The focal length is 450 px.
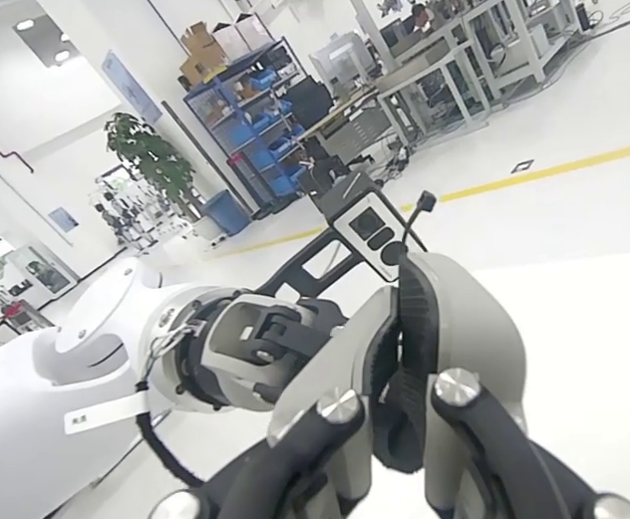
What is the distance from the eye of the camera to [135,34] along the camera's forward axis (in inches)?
166.59

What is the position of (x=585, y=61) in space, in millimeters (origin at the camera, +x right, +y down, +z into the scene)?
(2085, -1525, 3138)

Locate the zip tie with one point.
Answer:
[426, 202]

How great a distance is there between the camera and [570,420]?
0.34 metres

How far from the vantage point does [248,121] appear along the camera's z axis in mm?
4498

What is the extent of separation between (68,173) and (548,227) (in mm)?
6847

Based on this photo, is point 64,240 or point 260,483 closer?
point 260,483

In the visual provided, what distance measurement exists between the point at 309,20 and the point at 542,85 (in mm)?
3729

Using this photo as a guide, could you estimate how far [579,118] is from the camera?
2421 millimetres

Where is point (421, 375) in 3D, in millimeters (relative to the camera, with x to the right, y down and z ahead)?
(27, 29, 108)

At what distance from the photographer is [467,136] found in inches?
135.06

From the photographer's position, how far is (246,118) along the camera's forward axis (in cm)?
448.1

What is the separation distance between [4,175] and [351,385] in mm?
7919

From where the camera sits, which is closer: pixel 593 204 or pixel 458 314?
pixel 458 314

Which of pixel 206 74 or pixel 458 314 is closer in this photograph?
pixel 458 314

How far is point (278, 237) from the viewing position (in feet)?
13.70

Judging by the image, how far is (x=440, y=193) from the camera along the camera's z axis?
283.0 centimetres

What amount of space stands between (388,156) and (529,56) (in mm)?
1391
